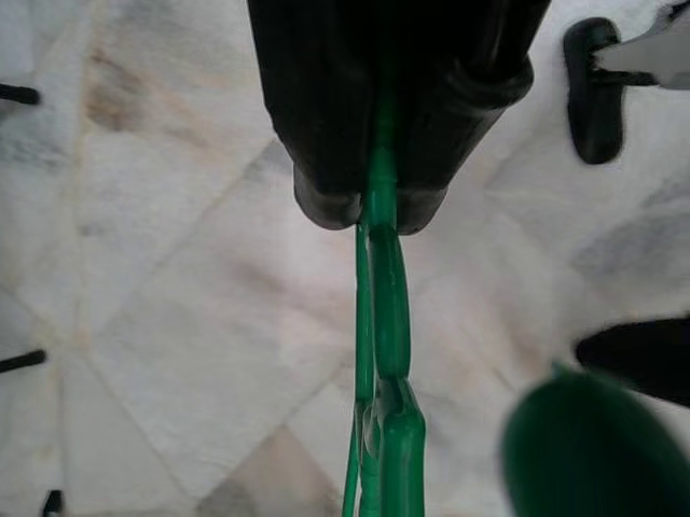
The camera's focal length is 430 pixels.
Q1. Tell me the distance between the camera and pixel (x=449, y=298). Answer in cm.
A1. 64.2 centimeters.

Q2. Kindly provide the distance between pixel (x=26, y=68) and pixel (x=102, y=178). Answer in cm.
A2. 18.3 centimeters.

Q3. How far away does pixel (x=538, y=77) sit from the point where this was shot, in cm?
A3. 57.8 centimeters.

Q4. Give the 3D distance separating pixel (x=152, y=52) and pixel (x=449, y=298). Answer in cm.
A4. 55.2 centimeters.

Q5. Could you estimate how far pixel (x=26, y=68) is from the camera, in cm?
A5. 61.8 centimeters.

Q6. Please tell me the depth of pixel (x=102, y=178) as seen from the camera. Answer in cm.
A6. 64.4 centimeters.

Q7. Pixel (x=541, y=210) — depth, in cm?
A7. 61.7 centimeters.

Q8. Which is the more faraway one, pixel (x=31, y=394) or pixel (x=152, y=52)?
A8. Pixel (x=31, y=394).

